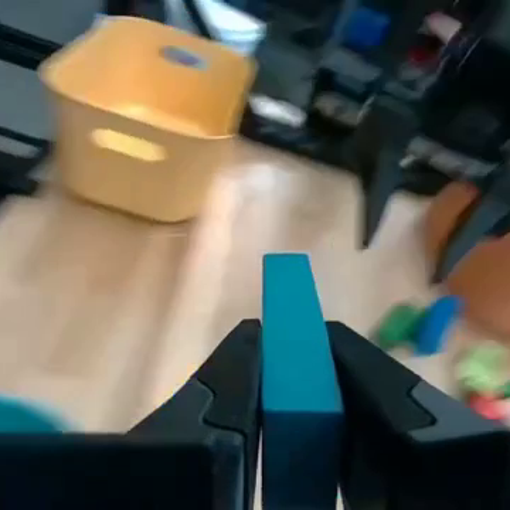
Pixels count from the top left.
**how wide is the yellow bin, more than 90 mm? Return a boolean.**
True

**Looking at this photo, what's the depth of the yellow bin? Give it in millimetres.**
644 mm

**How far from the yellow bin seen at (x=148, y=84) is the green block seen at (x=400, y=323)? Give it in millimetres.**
466 mm

